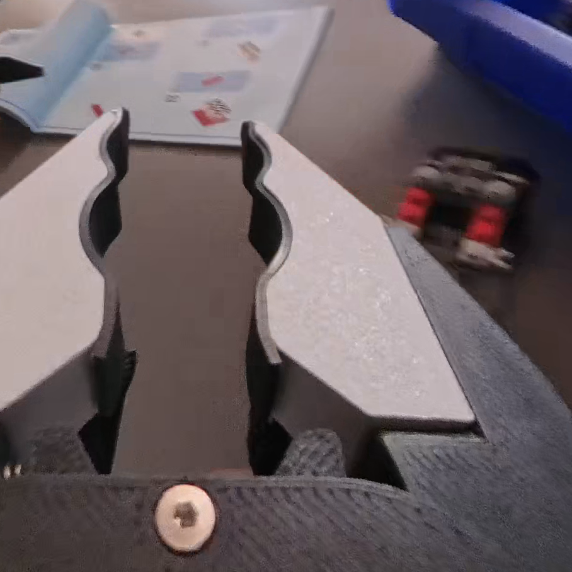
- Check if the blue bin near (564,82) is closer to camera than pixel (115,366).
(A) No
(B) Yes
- A
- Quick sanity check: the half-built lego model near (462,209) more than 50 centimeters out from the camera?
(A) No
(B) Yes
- A
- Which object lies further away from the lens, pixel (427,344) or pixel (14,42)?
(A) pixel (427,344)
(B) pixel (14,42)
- B
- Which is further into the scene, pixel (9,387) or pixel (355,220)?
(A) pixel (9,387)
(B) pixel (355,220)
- B
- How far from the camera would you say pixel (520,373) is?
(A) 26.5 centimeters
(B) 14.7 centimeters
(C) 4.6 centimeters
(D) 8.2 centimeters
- D
